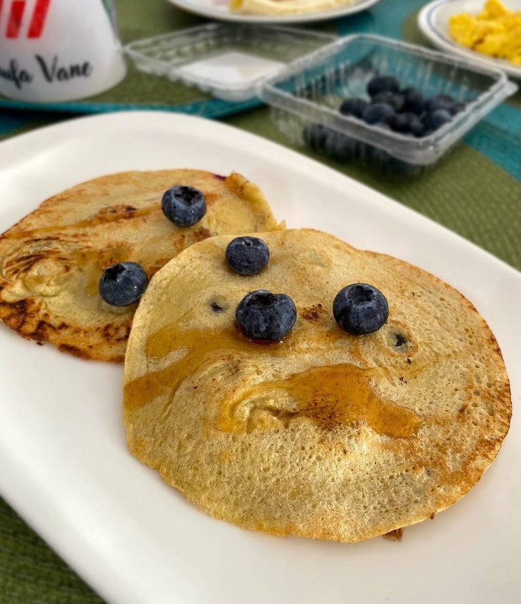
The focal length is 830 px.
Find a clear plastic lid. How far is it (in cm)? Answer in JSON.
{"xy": [224, 56], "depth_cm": 47.0}
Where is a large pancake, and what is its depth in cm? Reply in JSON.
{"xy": [314, 393], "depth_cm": 26.8}
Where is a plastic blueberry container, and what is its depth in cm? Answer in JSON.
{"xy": [352, 77], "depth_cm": 45.3}
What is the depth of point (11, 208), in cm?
33.5
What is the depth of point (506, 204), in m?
0.366
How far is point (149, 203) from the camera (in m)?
0.324
